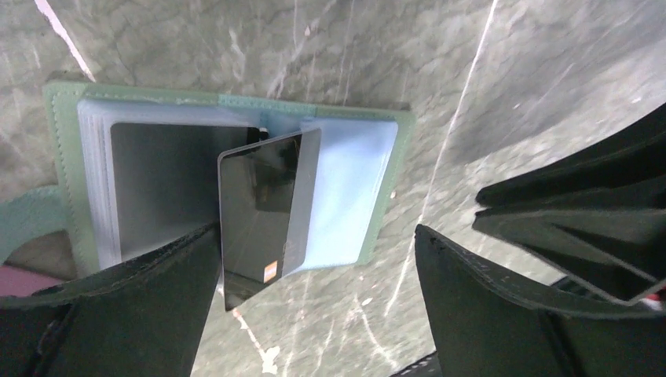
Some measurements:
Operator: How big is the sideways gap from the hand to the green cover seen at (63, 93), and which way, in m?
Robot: To be in line with the green cover seen at (63, 93), the fingertips should slide 0.092 meters to the left.
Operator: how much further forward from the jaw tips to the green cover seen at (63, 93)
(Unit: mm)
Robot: The gripper's remaining advance to be level with the green cover seen at (63, 93) is 22 millimeters.
